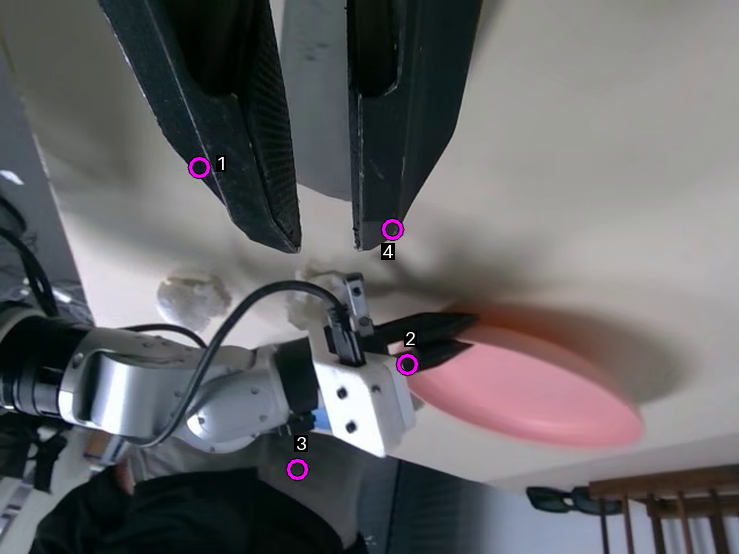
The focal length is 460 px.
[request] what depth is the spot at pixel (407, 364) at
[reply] Around 29.7 cm.
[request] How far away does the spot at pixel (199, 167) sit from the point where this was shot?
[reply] Around 6.9 cm.
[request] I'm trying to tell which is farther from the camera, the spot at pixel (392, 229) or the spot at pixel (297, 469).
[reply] The spot at pixel (297, 469).
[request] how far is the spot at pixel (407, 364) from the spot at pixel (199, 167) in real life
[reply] Around 24.6 cm.
